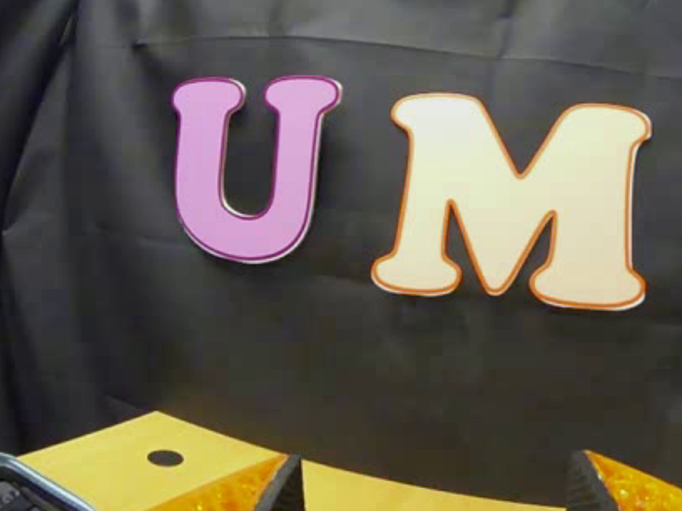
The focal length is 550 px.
Query: What's the camera depth reading for the point at (266, 77)? Answer in a sentence.
Result: It's about 84.9 centimeters away.
Query: what is the distance from camera to the point at (0, 374) minus the distance to the point at (681, 216)
Tell me briefly.
Result: 39.8 centimeters farther.
Query: How far does the camera sit from the point at (391, 219)? Tell me briefly.
Result: 77.2 centimeters from the camera.
Query: how far away is the point at (106, 423) from the camera in this shot
Tell me briefly.
Result: 100.0 centimeters or so.
